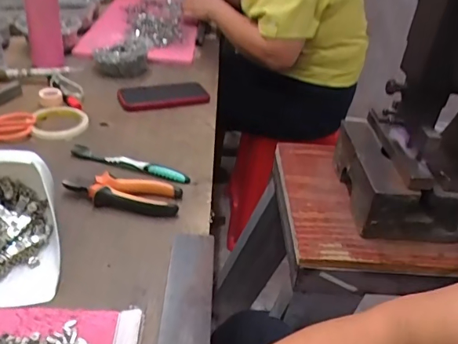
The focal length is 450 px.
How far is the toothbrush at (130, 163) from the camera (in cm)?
65.1
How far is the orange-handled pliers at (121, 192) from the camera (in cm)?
58.7
